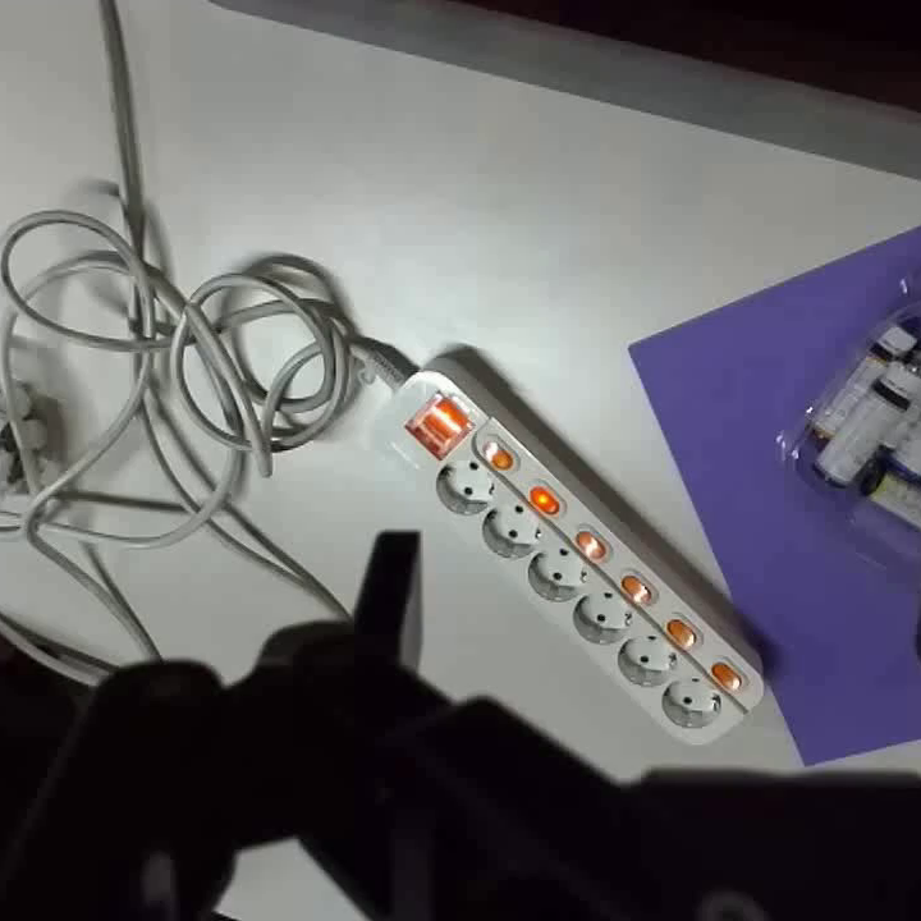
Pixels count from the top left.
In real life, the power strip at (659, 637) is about 31.5cm long.
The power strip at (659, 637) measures 8.2cm across.
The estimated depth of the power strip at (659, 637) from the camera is 62.1cm.
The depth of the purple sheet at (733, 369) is 59.0cm.
